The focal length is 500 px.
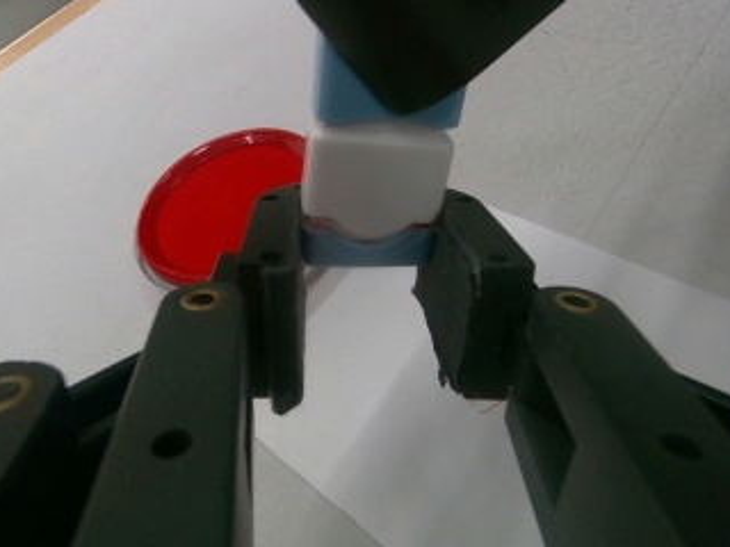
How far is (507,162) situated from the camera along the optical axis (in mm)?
183

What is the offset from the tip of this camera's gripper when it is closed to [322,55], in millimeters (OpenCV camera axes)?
(-3, -28, -34)

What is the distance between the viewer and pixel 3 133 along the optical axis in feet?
0.910

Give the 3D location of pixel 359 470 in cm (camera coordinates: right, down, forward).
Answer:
(-0.2, 5.2, 13.1)

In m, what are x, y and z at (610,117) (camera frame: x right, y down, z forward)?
(0.088, -0.057, 0.185)

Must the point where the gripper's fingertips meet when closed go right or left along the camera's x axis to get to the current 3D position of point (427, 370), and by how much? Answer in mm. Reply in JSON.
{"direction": "right", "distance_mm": 21}

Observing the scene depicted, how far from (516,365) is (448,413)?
0.063m

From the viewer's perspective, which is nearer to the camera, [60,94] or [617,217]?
[617,217]

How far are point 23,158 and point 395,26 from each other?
27.4cm

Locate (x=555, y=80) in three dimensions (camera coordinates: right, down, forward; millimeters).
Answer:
(75, -77, 203)

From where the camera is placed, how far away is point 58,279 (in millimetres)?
196

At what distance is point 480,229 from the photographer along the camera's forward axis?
0.268 ft

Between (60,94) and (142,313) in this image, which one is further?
(60,94)

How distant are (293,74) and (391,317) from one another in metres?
0.152

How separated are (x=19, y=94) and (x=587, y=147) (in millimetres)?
334

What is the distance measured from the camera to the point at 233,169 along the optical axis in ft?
0.632

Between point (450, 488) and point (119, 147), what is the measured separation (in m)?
0.222

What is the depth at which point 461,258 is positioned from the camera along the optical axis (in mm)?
77

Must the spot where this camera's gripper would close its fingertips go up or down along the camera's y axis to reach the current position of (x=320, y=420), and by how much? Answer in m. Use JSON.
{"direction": "down", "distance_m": 0.047}

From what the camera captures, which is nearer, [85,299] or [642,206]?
[642,206]

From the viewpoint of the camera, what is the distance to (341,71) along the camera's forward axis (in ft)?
0.240

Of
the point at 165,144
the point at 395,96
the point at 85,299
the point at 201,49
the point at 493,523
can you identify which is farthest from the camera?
the point at 201,49

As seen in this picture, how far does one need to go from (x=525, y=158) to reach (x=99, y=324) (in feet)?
0.551

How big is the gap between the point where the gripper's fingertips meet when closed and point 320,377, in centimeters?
5.5

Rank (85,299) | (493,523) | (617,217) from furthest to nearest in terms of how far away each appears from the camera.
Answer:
(85,299)
(617,217)
(493,523)

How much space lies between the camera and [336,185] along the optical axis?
0.264 feet

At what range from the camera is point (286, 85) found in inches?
9.49
